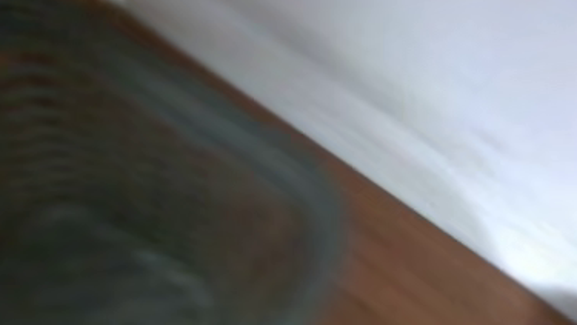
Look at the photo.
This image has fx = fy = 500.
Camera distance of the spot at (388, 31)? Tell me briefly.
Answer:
511 mm.
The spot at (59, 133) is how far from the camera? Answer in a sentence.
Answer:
I'd estimate 477 mm.
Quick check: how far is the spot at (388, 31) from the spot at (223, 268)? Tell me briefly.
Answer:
roughly 288 mm
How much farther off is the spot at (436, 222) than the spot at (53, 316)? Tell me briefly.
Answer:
Looks like 187 mm.
